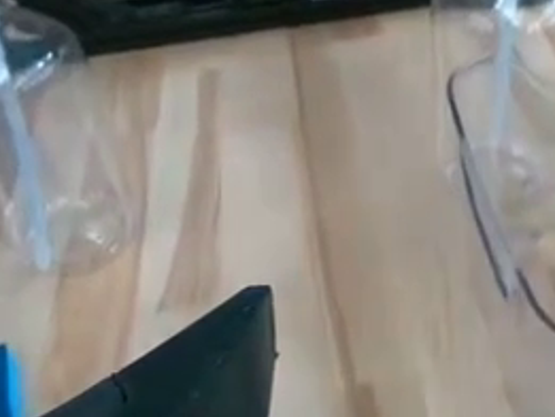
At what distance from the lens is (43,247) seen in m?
0.389

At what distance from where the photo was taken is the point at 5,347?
34.6 cm

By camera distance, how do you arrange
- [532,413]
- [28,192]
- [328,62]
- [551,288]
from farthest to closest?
[328,62]
[28,192]
[551,288]
[532,413]

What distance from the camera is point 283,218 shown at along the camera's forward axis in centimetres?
40.0

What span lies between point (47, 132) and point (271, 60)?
8.89 inches

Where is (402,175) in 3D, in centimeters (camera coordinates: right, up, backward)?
(7.6, 2.0, -41.0)

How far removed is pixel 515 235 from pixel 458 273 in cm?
4.2

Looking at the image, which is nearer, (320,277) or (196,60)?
(320,277)

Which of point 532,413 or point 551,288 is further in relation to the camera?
point 551,288

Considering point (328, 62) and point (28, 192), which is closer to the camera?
point (28, 192)

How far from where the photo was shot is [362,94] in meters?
0.482

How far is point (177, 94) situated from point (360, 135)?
14.8 cm

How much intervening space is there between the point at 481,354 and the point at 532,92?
12.8 cm

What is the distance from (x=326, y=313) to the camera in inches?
13.49

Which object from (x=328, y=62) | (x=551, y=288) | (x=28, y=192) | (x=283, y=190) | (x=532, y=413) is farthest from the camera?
(x=328, y=62)

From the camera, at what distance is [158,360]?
3.17 inches

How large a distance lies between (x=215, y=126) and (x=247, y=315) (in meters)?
0.394

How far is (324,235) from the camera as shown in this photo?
15.13 inches

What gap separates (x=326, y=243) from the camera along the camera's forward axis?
378mm

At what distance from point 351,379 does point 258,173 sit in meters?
0.164

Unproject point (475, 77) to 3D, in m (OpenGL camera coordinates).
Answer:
(0.093, 0.061, -0.313)

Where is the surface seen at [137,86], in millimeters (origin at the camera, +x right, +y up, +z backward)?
(-101, 91, -535)

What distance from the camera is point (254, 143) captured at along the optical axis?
0.458m
